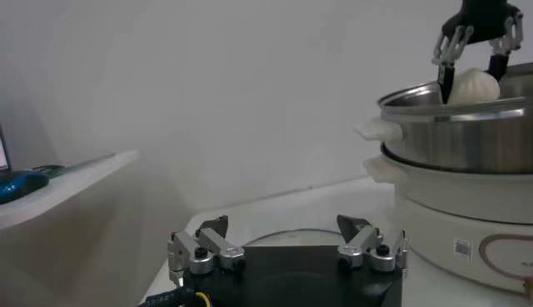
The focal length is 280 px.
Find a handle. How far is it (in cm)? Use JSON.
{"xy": [381, 130], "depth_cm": 35.3}
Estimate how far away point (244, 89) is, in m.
0.67
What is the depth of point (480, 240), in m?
0.29
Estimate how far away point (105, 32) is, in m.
0.65
